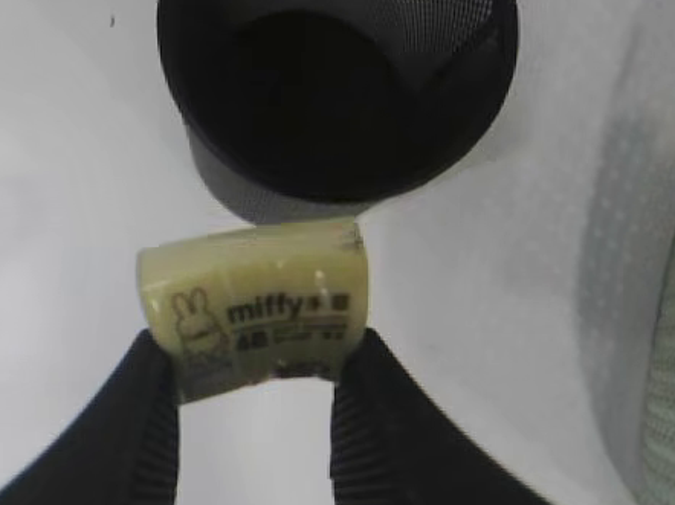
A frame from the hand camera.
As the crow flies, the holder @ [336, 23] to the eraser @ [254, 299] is 185 millimetres.
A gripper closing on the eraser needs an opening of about 22 millimetres.
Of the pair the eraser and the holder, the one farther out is the holder.
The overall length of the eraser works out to 31 millimetres.
